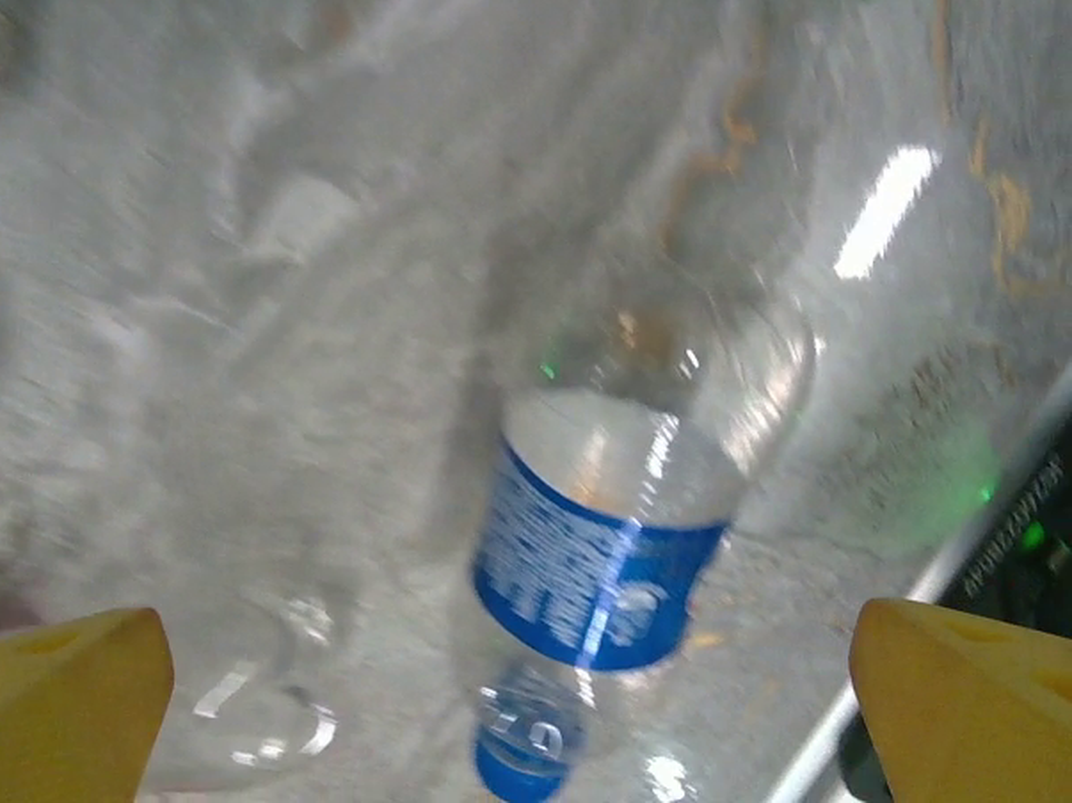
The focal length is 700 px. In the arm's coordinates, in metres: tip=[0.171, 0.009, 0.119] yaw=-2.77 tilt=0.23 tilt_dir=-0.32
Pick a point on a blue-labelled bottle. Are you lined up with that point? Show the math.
Blue-labelled bottle: at (664, 393)
Going straight down, the gripper lands at: (559, 463)
Offset right in the image ≈ 0.023 m
Offset up in the image ≈ 0.001 m
Image right, in the arm's axes = (cos(yaw), sin(yaw)) = (cos(-2.77), sin(-2.77)) = (-0.932, -0.363)
Image up, in the arm's axes = (-sin(yaw), cos(yaw)) = (0.363, -0.932)
Move = offset right × image right + offset up × image up = 0.023 × (-0.932, -0.363) + 0.001 × (0.363, -0.932) = (-0.021, -0.009) m
Goal = tip + move = (0.171, 0.009) + (-0.021, -0.009) = (0.150, 0.000) m
Distance to move = √((-0.021)² + (-0.009)²) = 0.023 m
Lined up (within 0.02 m)? 0.023 ≥ 0.02, so no
